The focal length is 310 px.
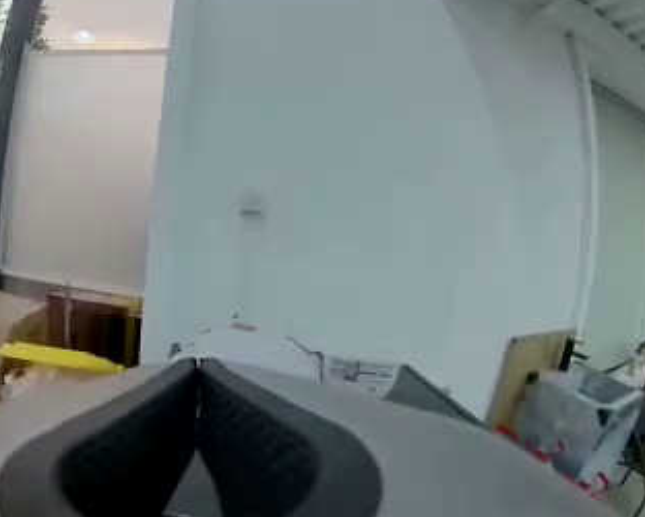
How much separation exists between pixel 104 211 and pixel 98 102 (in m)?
0.538

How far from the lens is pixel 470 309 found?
1476mm

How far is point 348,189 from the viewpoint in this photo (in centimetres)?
119.8

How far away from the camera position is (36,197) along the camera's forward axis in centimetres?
101.5

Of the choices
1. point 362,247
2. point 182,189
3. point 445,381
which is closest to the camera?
point 182,189

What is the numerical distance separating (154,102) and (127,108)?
133 millimetres

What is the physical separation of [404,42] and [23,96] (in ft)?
5.988

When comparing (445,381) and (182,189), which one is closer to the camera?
(182,189)

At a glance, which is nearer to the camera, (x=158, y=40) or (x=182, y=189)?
(x=182, y=189)

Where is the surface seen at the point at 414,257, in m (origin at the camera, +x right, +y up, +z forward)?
(0.368, 0.000, 1.333)

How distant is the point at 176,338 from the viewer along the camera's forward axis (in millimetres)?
1065

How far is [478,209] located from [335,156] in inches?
27.57

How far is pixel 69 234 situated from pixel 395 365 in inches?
54.80

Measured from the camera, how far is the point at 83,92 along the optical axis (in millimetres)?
1020

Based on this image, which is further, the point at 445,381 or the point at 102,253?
the point at 445,381

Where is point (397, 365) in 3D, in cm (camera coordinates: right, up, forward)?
(14.9, -20.1, 63.1)

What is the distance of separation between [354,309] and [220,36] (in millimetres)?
1166

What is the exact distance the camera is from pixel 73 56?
970 millimetres

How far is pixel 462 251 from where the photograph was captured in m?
1.413

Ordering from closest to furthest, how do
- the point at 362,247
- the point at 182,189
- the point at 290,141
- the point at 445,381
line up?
the point at 182,189
the point at 290,141
the point at 362,247
the point at 445,381

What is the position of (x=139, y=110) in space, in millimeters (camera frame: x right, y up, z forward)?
(-780, 669, 1127)

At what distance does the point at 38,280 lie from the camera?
1.081 meters

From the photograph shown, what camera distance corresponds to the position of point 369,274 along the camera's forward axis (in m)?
1.274
